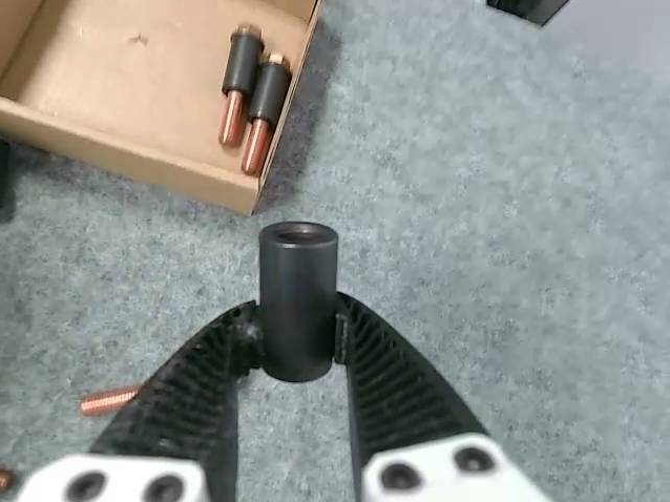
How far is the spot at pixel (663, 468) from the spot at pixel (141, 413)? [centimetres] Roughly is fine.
My estimate is 33 cm.
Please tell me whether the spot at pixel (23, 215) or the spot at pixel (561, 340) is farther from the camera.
The spot at pixel (561, 340) is farther.
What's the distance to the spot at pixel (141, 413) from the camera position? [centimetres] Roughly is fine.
9 cm from the camera.
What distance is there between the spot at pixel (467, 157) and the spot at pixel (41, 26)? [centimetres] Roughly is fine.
Just about 27 cm.
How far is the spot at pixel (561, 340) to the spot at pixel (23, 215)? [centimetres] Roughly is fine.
That's roughly 31 cm.
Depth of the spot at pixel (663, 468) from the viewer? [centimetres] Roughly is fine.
About 29 cm from the camera.
